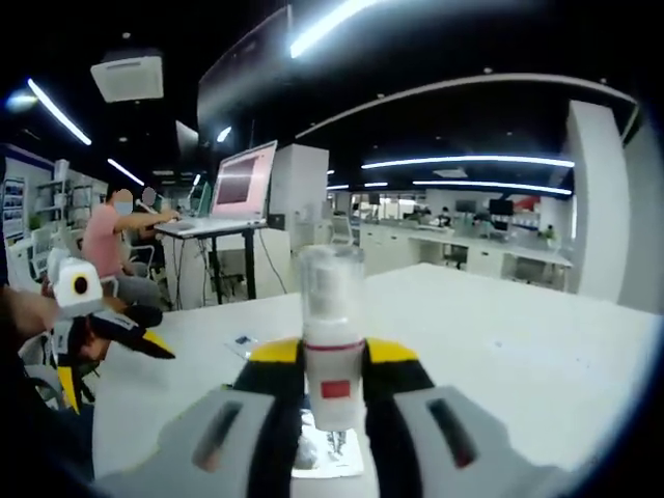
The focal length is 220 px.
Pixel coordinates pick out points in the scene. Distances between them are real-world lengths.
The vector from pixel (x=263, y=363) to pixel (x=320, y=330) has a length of 2.8 cm.
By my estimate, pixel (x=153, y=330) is 28.3 cm from the camera.
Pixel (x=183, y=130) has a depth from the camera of 99.6 cm.
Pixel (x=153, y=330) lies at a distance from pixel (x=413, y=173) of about 512.3 cm.
